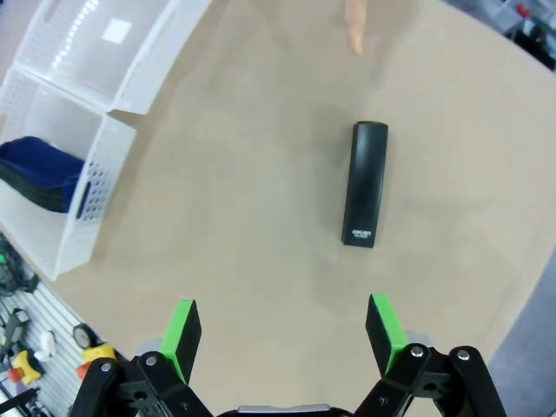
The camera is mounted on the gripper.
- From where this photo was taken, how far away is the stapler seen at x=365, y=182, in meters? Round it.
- Approximately 0.26 meters.
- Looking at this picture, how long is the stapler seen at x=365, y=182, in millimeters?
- I'd say 110 millimeters.
